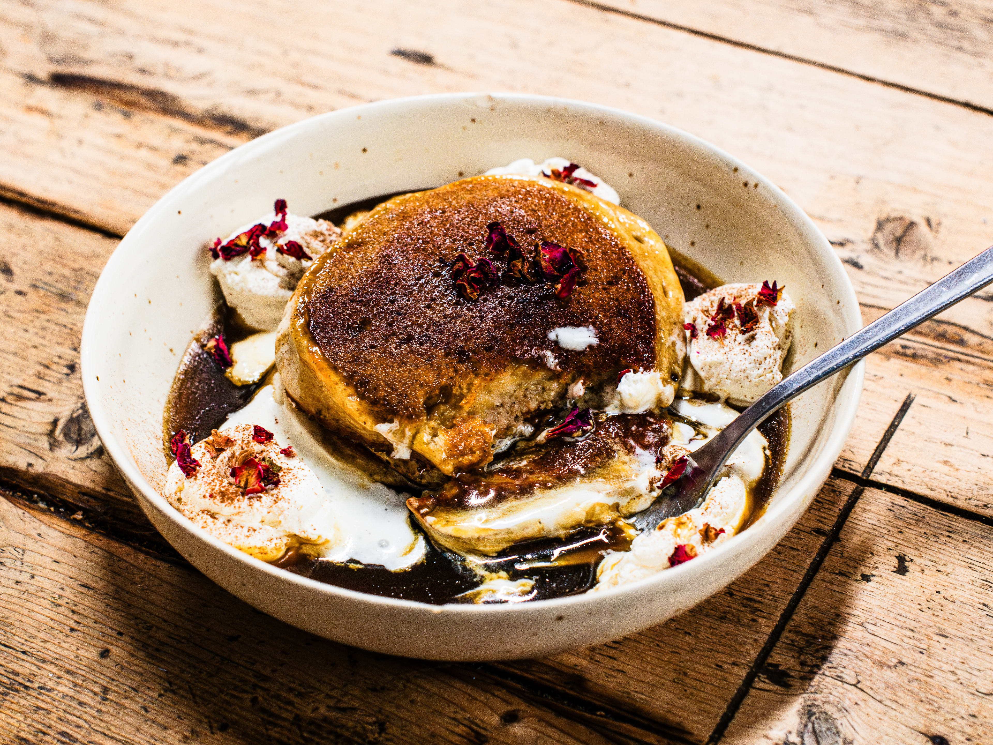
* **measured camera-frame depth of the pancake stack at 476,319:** 30.0 centimeters
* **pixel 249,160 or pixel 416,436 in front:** Pixel 416,436
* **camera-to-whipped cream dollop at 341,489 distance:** 29.7 centimeters
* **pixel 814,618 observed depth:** 28.5 centimeters
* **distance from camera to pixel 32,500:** 31.1 centimeters
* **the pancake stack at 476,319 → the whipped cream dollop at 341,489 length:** 5.7 centimeters
